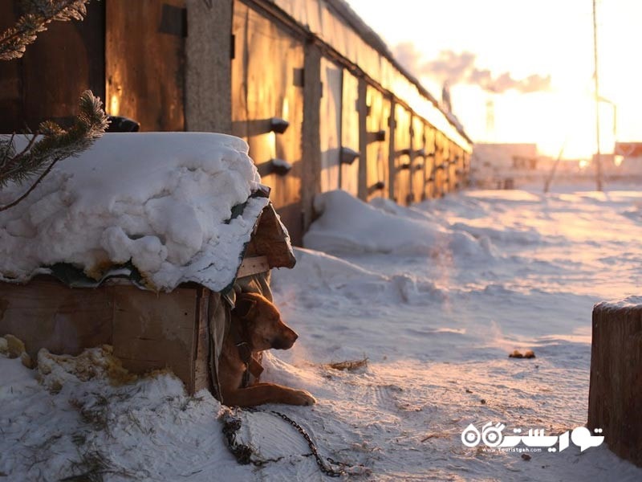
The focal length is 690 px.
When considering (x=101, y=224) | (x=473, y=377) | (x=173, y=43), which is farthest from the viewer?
(x=173, y=43)

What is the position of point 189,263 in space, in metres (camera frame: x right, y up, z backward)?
(-0.54, -0.09, -2.83)

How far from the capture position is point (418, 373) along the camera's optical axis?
4242 millimetres

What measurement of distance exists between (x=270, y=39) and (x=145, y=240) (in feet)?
19.1

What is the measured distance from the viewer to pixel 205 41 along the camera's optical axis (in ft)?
20.9

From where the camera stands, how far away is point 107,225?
2881 mm

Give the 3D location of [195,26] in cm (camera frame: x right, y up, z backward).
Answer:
(-112, 192, -617)

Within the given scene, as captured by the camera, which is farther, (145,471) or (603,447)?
(603,447)

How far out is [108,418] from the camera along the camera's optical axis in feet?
8.50

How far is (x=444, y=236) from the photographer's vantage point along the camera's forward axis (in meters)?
10.3

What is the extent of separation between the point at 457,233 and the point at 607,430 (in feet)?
25.0

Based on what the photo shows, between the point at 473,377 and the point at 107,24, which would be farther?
the point at 107,24

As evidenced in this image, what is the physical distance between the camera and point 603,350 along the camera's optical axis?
9.56 feet

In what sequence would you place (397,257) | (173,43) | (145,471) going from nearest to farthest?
(145,471)
(173,43)
(397,257)

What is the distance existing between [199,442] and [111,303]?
72cm

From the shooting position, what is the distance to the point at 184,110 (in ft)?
19.9

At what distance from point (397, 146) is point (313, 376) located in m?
13.7

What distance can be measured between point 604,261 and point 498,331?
4.86 metres

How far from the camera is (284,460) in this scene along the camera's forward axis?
2.68 metres

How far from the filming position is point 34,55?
4375 mm

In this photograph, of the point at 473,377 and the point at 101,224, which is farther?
the point at 473,377

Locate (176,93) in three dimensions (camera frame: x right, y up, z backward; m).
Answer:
(-1.25, 1.27, -5.97)

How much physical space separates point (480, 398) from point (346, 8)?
28.2 ft
